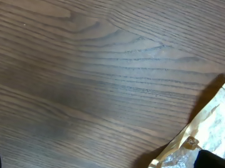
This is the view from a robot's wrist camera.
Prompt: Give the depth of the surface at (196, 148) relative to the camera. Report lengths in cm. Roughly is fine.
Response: 29

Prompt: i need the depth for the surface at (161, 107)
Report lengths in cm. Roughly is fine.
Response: 30

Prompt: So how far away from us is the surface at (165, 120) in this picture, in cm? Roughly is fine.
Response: 30

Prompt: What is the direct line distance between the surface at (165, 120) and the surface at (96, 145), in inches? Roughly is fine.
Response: 4

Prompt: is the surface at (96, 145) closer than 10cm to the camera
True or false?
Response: False

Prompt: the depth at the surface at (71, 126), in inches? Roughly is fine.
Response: 11

